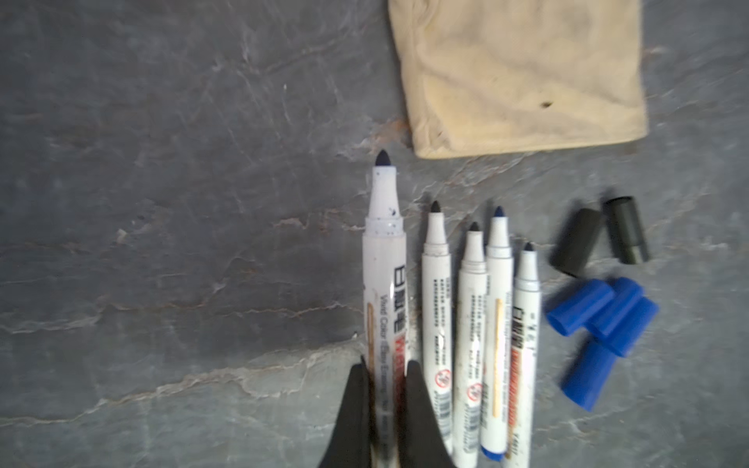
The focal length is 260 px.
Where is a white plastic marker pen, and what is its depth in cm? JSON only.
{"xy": [386, 316], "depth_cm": 7.3}
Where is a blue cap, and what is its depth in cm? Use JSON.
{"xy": [573, 312], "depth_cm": 14.1}
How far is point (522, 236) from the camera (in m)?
0.144
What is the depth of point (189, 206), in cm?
11.6
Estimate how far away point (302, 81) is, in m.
0.119
